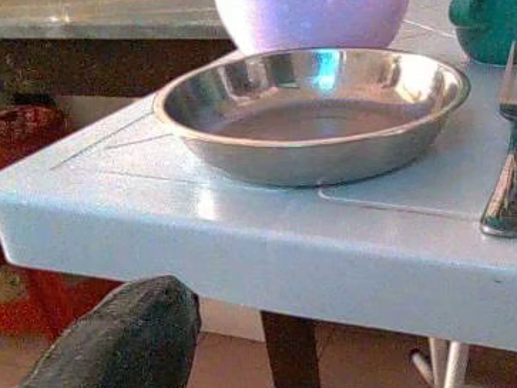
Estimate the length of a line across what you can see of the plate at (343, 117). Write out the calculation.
True size: about 13.7 cm
Edge pixels: (153, 115), (447, 119)
Size in pixels = sqrt((447 - 153)^2 + (119 - 115)^2) = 294 px
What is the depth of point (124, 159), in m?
0.304
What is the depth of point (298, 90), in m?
0.350
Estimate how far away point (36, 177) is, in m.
0.288
